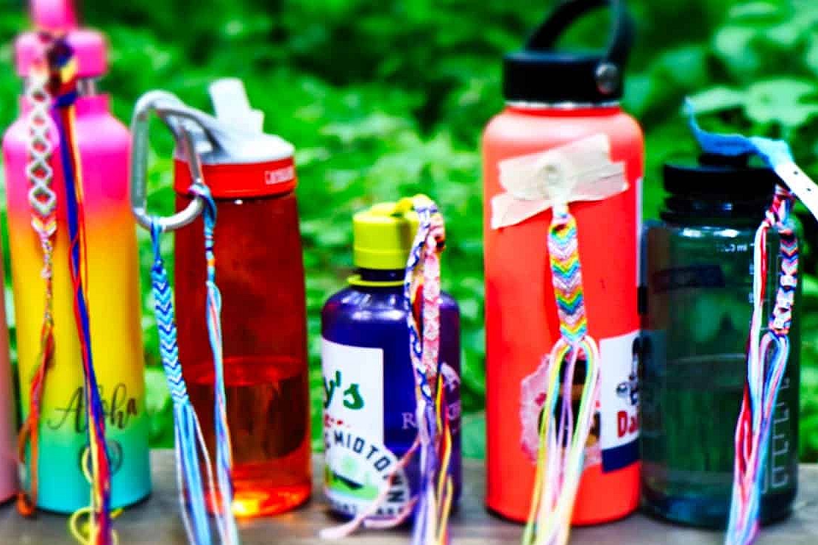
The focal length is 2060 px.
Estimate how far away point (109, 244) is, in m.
1.171
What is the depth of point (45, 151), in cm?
113.5
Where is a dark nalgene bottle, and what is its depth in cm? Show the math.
Position in the image: (708, 343)
Edge pixels: (708, 157), (708, 527)
Size in the image = 527 - 157 = 370 px
Real size ≈ 21.3 cm
Distance = focal length · real size / size in the image = 2060 · 21.3 / 370 = 118.6 cm
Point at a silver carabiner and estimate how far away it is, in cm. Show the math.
Position in the image: (140, 154)
Edge pixels: (162, 90), (165, 229)
Size in the image = √((165 - 162)² + (229 - 90)²) = 139 px
Real size ≈ 7.7 cm
Distance = focal length · real size / size in the image = 2060 · 7.7 / 139 = 114.1 cm
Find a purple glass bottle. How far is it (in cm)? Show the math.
Position in the image: (380, 373)
Edge pixels: (375, 517), (383, 204)
Size in the image = √((383 - 375)² + (517 - 204)²) = 313 px
Real size ≈ 17.8 cm
Distance = focal length · real size / size in the image = 2060 · 17.8 / 313 = 117.2 cm
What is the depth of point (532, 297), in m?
1.167
